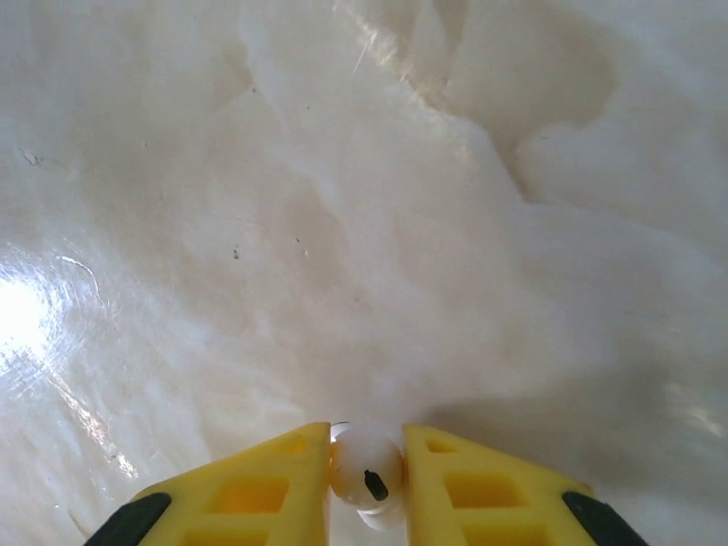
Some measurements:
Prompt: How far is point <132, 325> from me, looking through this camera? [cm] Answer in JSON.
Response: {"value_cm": 12.7}

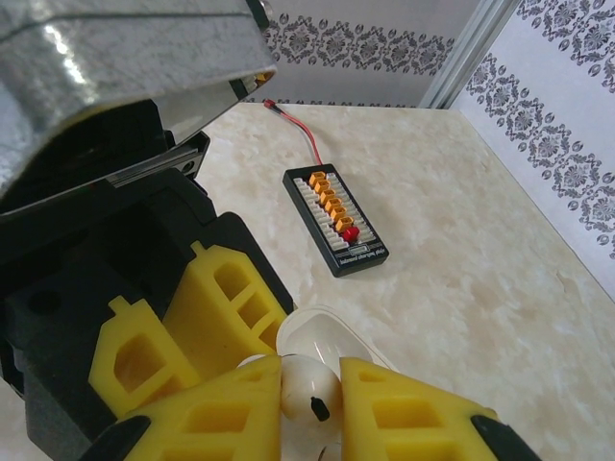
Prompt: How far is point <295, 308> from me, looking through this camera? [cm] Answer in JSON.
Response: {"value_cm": 12.4}

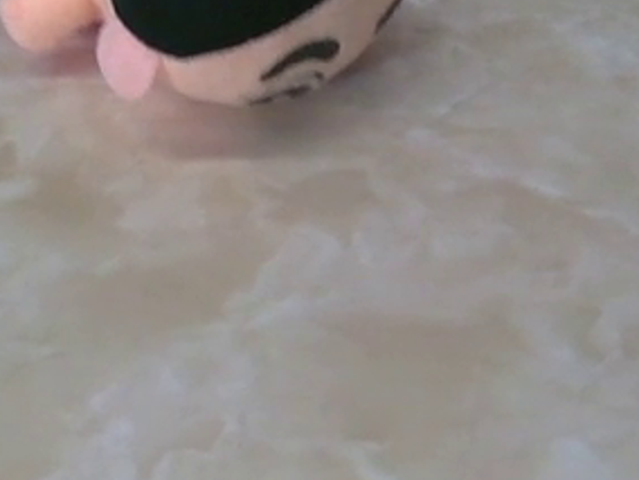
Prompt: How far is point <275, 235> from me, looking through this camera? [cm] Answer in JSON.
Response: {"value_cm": 27.9}

